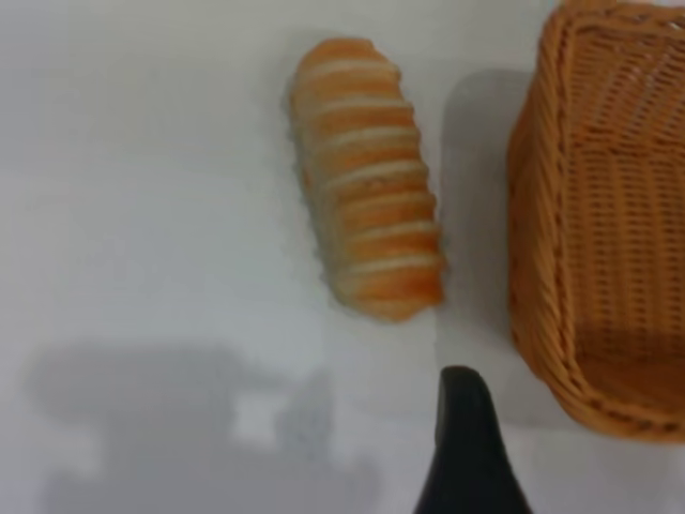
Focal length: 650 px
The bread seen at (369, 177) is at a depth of 32cm.
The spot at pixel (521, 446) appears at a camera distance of 35cm.
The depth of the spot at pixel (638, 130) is 39cm.
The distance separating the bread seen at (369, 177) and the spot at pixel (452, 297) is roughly 9cm.
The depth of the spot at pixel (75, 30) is 33cm.
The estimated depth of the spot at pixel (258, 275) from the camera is 33cm.
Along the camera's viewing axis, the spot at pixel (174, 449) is 30cm out.
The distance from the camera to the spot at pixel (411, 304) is 31cm.
